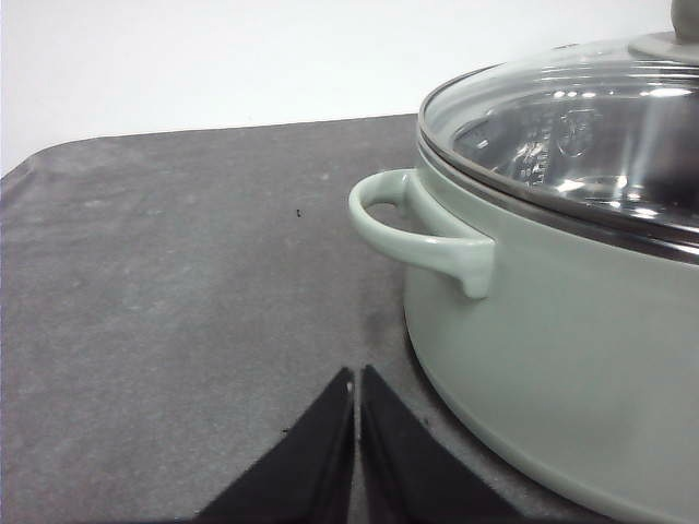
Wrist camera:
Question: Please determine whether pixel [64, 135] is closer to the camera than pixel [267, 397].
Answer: no

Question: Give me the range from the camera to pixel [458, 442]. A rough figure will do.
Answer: 25 centimetres

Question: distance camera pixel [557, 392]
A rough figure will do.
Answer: 18 centimetres

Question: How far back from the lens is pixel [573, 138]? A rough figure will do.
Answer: 32 centimetres

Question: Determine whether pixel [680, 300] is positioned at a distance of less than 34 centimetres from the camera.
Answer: yes

